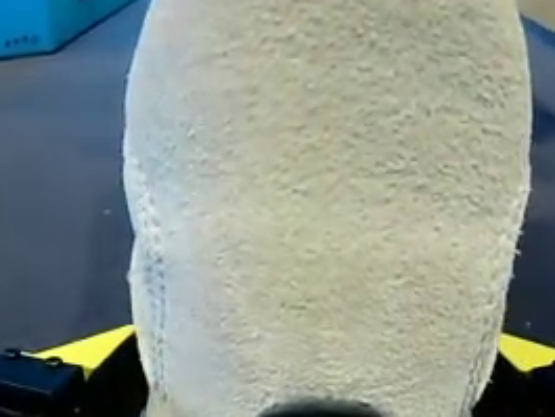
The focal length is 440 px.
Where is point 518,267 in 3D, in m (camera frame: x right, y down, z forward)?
(0.098, 0.026, 0.161)

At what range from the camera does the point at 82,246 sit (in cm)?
18.0

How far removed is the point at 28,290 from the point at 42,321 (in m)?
0.020

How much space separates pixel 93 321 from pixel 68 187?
96 millimetres

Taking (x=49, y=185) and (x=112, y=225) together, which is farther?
(x=49, y=185)

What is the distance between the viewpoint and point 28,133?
26.9 cm

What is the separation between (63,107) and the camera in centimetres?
30.0

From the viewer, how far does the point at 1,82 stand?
14.20 inches

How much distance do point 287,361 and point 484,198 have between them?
0.111 ft

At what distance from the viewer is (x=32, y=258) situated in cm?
17.2

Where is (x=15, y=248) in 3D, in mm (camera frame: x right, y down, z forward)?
(-120, 21, 177)

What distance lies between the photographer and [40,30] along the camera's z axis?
1.344 feet

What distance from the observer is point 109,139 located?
258 millimetres

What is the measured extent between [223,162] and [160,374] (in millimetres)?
36

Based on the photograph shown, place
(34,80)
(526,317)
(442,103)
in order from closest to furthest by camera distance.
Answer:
1. (442,103)
2. (526,317)
3. (34,80)

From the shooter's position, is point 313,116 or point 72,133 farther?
point 72,133

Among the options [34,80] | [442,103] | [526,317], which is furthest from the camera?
[34,80]

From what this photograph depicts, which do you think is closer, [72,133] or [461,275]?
[461,275]

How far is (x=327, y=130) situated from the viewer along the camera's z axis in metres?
0.052

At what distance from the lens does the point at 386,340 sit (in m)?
0.056

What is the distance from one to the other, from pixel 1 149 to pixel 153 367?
25.4cm

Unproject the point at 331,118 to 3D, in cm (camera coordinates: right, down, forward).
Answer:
(0.6, -1.1, 5.1)

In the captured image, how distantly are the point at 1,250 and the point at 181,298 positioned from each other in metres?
0.161
